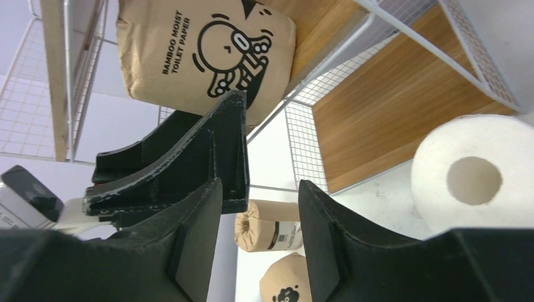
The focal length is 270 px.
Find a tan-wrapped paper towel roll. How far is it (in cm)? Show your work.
Location: (267, 224)
Endpoints: (268, 201), (268, 250)
Size in the image = 250 − 201 = 49 px
Real size ≈ 9.2 cm
Distance = focal length × real size ÷ size in the image = 270 × 9.2 ÷ 49 = 50.7 cm
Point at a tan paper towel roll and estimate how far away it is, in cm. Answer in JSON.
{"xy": [284, 282], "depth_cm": 45.3}
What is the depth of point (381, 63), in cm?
44.2
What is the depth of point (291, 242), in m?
0.54
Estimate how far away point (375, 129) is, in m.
0.43
